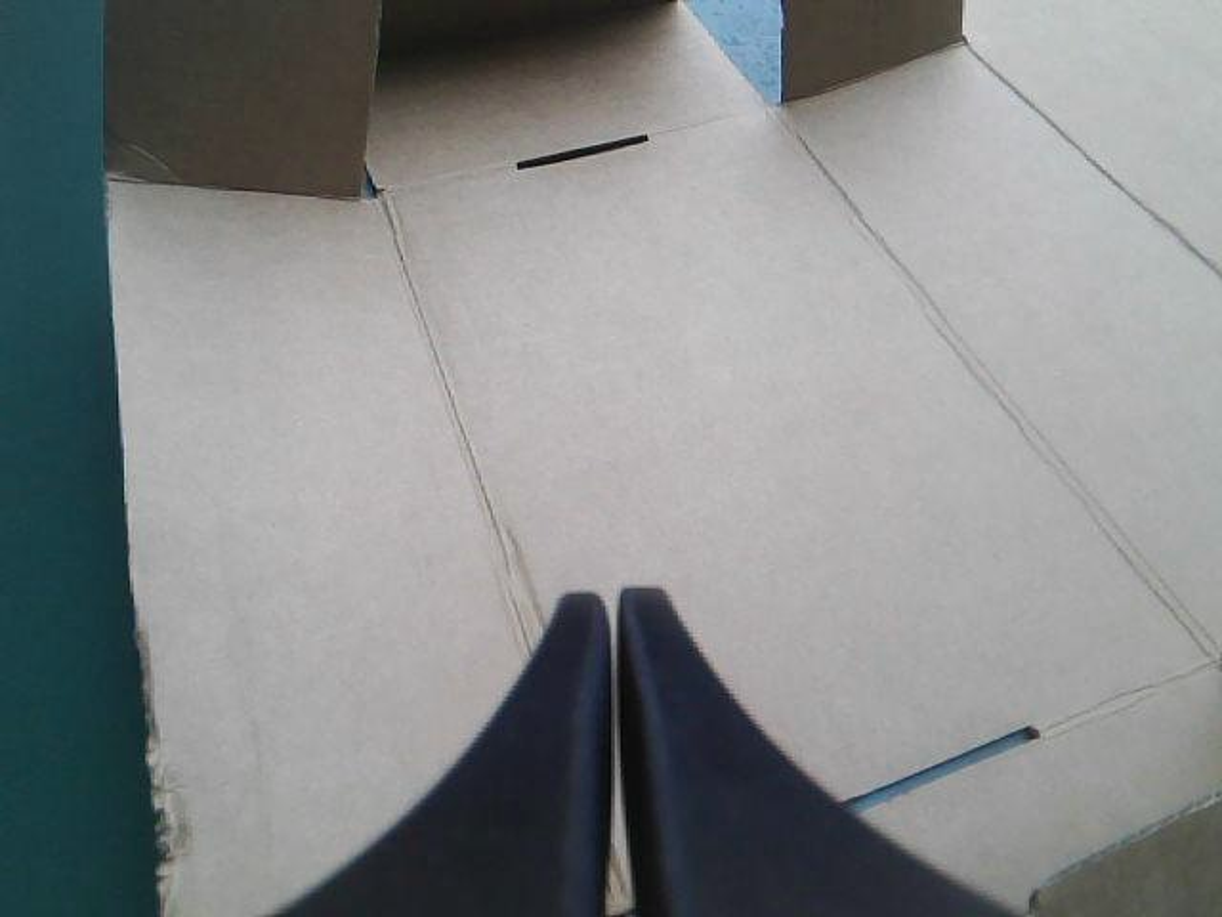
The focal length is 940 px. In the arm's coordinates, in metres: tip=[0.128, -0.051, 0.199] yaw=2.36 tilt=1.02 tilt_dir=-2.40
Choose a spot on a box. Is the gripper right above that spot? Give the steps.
Box: pixel (726, 383)
Spot straight below the gripper: (576, 894)
Error right in the picture ≈ 0.054 m
Error up in the picture ≈ 0.160 m
Picture right, in the arm's axes = (cos(yaw), sin(yaw)) = (cos(2.36), sin(2.36)) = (-0.710, 0.704)
Picture up, in the arm's axes = (-sin(yaw), cos(yaw)) = (-0.704, -0.710)
Move = error right * picture right + error up * picture up = 0.054 * (-0.710, 0.704) + 0.160 * (-0.704, -0.710) = (-0.151, -0.076) m
Target = tip + move = (0.128, -0.051) + (-0.151, -0.076) = (-0.023, -0.127) m
Length of the move = sqrt((-0.151)^2 + (-0.076)^2) = 0.169 m
Lined up (within 0.02 m)? 0.169 >= 0.02, so no
